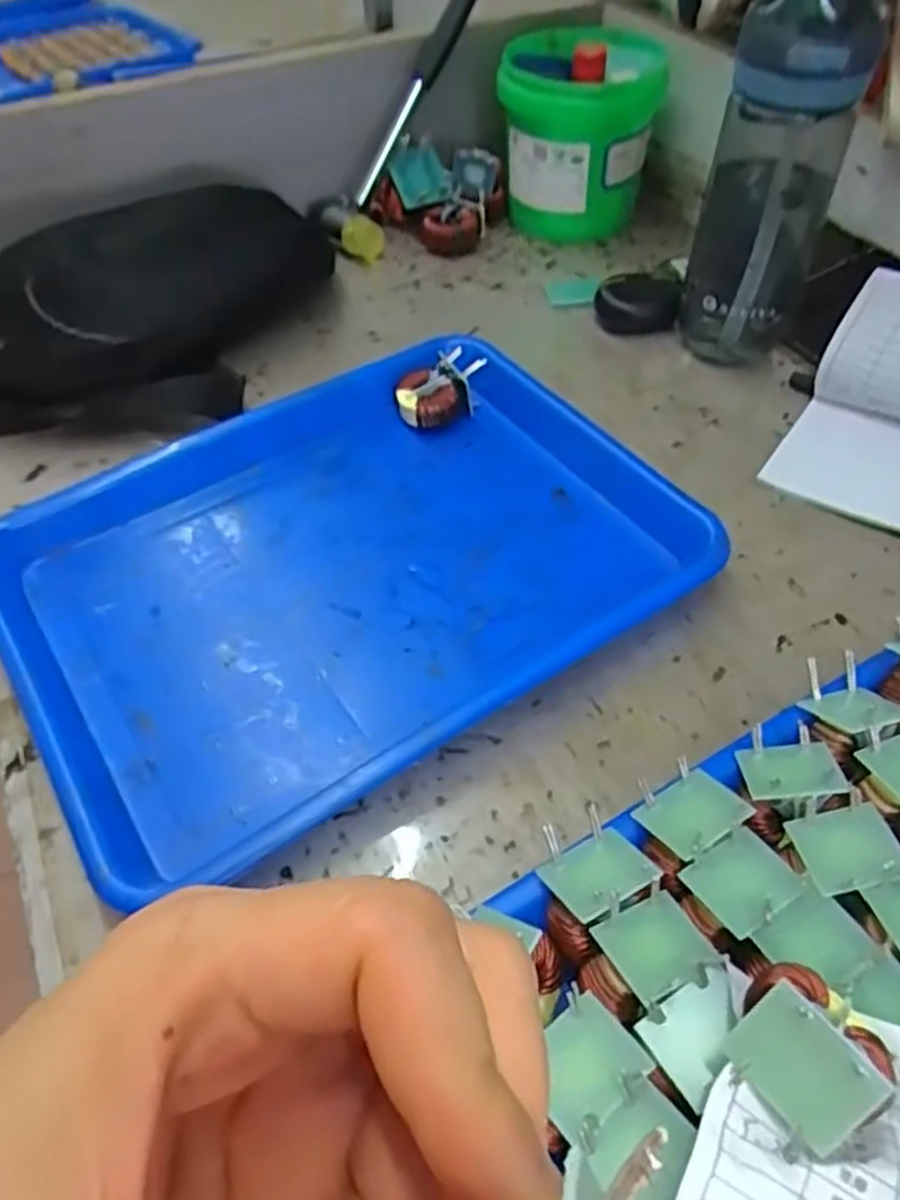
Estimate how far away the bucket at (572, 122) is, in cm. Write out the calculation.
Edge pixels: (581, 27), (581, 243)
Actual size ≈ 17.6 cm
Size in the image = 243 - 27 = 216 px
Focal length ≈ 800 px
Depth = focal length · actual size / size in the image = 800 · 17.6 / 216 = 65.2 cm
